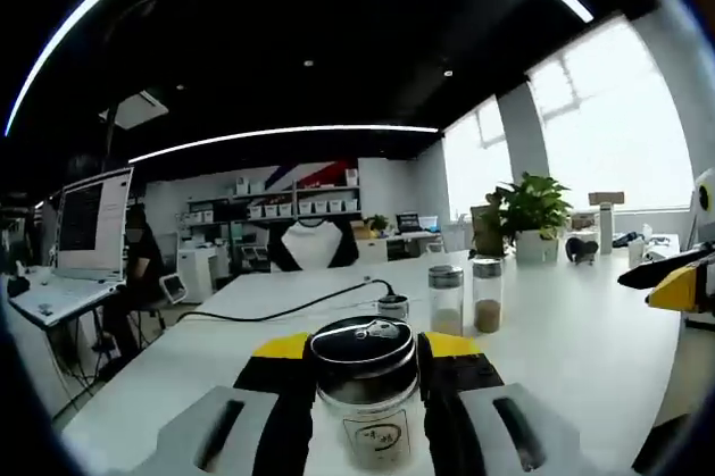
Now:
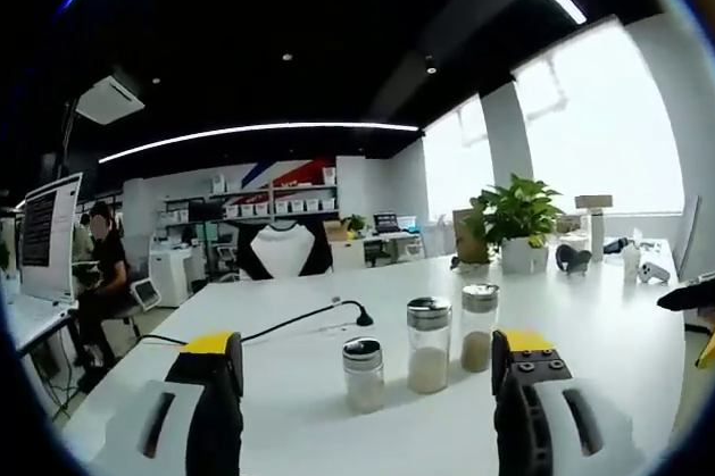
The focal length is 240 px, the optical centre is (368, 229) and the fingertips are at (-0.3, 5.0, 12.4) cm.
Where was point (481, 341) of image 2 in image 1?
[489, 307]
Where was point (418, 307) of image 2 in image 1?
[437, 270]
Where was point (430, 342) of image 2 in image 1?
[447, 302]
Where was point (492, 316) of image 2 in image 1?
[499, 284]
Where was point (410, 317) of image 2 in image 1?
[430, 278]
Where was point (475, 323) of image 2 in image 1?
[485, 288]
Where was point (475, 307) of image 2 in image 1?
[484, 273]
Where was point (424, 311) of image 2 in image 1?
[441, 272]
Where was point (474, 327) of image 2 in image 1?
[484, 294]
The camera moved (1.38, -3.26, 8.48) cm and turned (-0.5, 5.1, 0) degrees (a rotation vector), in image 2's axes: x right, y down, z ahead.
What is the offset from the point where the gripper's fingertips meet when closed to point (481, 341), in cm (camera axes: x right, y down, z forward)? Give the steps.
Same point in image 1: (489, 307)
Lens distortion: too large to triangulate
Depth: about 27.4 cm
Right of the camera: about 15.3 cm
Down from the camera: about 15.2 cm
Offset = (right, down, depth) - fingertips = (15.3, 15.2, 27.4) - (-0.3, 5.0, 12.4) = (15.6, 10.2, 15.0) cm
Is that point where the fingertips would close? no
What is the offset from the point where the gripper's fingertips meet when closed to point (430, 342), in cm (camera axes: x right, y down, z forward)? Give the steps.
Same point in image 1: (447, 302)
Lens distortion: too large to triangulate
Depth: about 24.6 cm
Right of the camera: about 7.0 cm
Down from the camera: about 12.9 cm
Offset = (right, down, depth) - fingertips = (7.0, 12.9, 24.6) - (-0.3, 5.0, 12.4) = (7.3, 7.9, 12.2) cm
Is that point where the fingertips would close? no
